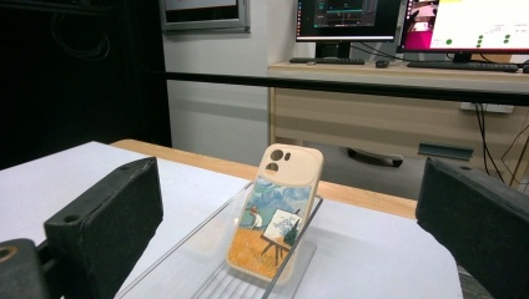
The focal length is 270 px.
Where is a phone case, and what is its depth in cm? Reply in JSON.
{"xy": [278, 206], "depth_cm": 32.3}
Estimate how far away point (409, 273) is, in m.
0.304
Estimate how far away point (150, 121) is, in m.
1.681
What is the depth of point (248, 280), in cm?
29.4
